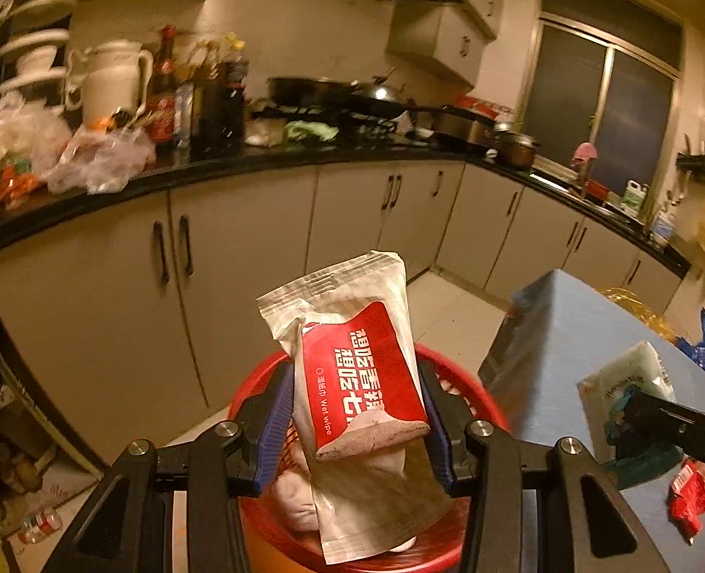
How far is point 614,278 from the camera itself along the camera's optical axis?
1.160 m

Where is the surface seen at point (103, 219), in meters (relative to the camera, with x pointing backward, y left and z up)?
(-0.369, 0.401, 0.109)

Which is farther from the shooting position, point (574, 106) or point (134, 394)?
point (574, 106)

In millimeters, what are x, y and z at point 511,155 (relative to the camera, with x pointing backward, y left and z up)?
(-1580, -960, 796)

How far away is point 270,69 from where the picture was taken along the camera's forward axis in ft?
3.061

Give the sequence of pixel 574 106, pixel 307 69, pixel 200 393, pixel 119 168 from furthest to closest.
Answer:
pixel 574 106, pixel 307 69, pixel 200 393, pixel 119 168

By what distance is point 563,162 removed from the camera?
1.593 m

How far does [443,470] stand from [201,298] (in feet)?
2.169

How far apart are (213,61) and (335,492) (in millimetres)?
691

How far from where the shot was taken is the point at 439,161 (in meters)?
1.252

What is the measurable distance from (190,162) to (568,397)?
0.643 metres

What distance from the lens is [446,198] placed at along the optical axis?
59.27 inches

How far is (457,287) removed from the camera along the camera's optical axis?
1.796 meters

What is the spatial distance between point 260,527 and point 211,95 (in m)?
0.661

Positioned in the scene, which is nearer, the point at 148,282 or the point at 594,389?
the point at 594,389

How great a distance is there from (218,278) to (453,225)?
139.4 cm

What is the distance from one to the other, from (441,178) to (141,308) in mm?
1282

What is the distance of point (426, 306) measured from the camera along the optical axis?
1.579 m

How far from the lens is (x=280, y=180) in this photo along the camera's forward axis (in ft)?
2.120

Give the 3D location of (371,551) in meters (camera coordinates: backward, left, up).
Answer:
(-0.076, -0.006, -0.089)

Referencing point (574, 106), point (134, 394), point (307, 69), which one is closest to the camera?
point (134, 394)

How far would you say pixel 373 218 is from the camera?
3.426 feet

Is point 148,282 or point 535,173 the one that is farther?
point 535,173
